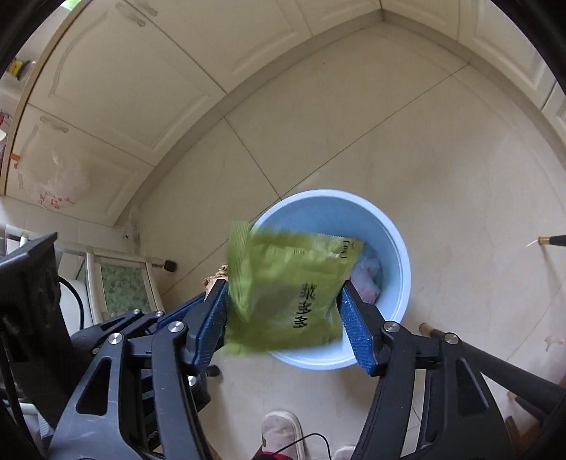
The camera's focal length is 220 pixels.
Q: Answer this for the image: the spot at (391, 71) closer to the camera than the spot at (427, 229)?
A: Nope
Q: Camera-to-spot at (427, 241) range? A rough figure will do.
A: Depth: 16 in.
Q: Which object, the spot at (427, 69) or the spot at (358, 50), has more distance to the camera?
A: I think the spot at (358, 50).
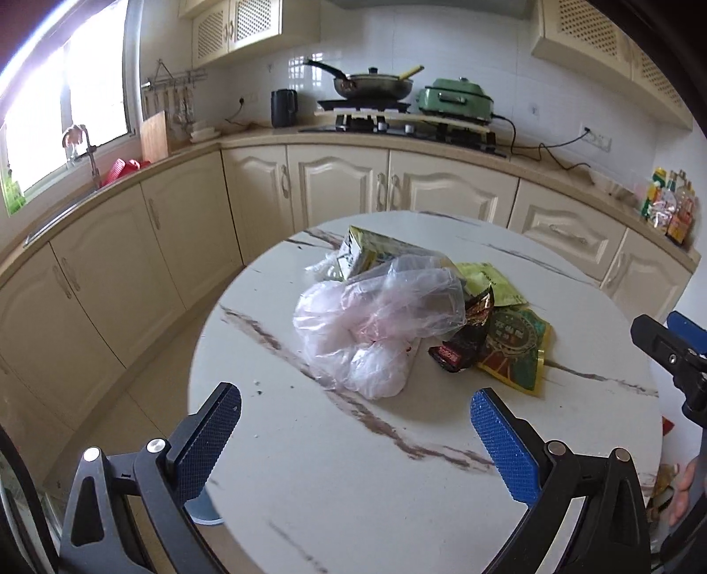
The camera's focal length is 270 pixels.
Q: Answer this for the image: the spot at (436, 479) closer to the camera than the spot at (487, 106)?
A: Yep
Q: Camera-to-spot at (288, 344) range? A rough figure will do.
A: Depth: 9 in.
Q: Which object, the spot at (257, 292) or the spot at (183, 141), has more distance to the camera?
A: I think the spot at (183, 141).
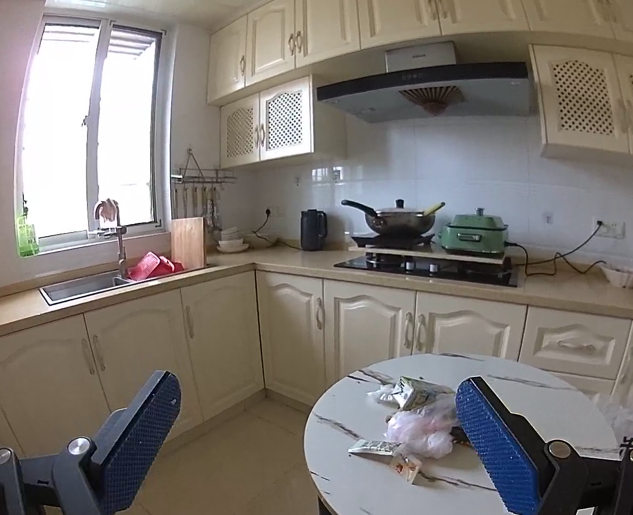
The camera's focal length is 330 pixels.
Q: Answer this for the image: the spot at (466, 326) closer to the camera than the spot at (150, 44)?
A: Yep
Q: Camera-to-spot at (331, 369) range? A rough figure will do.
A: Depth: 58 in.
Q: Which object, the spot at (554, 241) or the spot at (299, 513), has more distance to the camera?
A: I think the spot at (554, 241).
